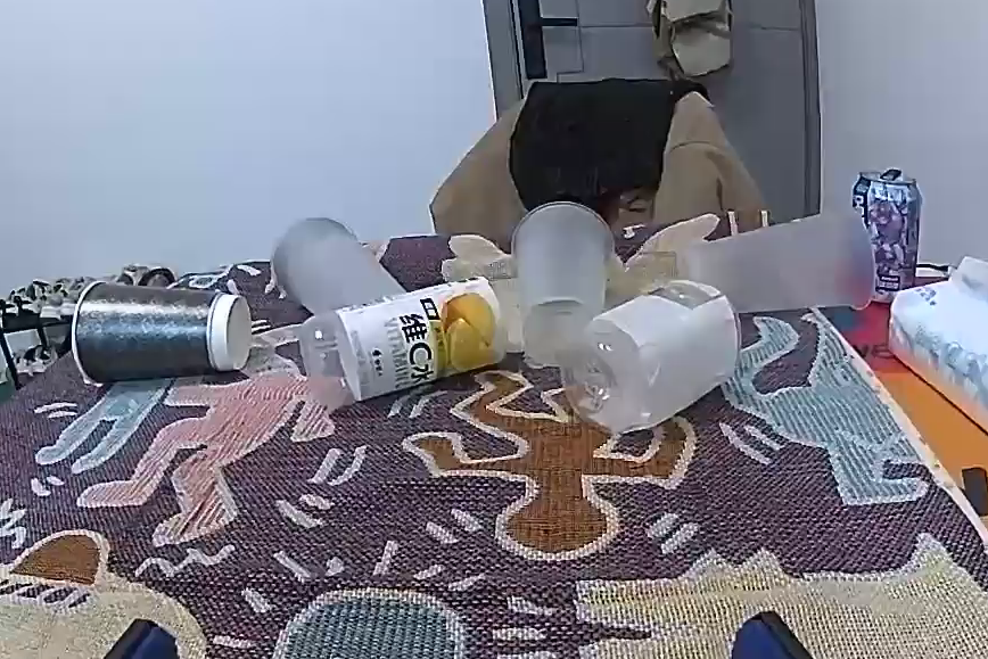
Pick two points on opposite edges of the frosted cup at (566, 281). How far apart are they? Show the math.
True span: about 6.8 cm
Edge pixels: (516, 287), (607, 277)
Span in the image = sqrt((607 - 516)^2 + (287 - 277)^2) = 92 px
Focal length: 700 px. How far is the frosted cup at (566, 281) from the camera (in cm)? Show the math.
Distance from the camera = focal length * true span / span in the image = 700 * 6.8 / 92 = 51.7 cm
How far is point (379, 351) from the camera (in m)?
0.437
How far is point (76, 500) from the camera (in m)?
0.399
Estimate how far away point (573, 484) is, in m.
0.355
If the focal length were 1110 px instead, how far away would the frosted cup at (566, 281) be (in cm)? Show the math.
Distance from the camera = focal length * true span / span in the image = 1110 * 6.8 / 92 = 82.0 cm
